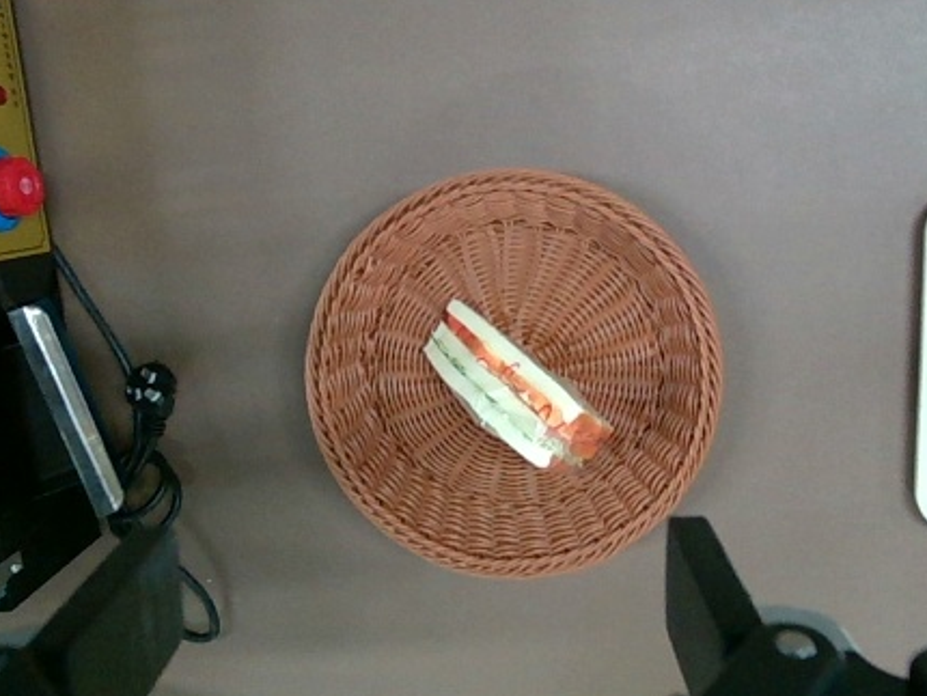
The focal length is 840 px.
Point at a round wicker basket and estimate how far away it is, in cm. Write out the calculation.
Location: (378, 440)
Edge pixels: (305, 373), (721, 373)
Size in the image = 721 - 305 = 416 px
Real size ~ 29.4 cm
Distance = focal length * real size / size in the image = 840 * 29.4 / 416 = 59.4 cm
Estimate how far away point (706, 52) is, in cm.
61.3
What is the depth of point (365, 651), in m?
0.676
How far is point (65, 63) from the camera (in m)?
0.627
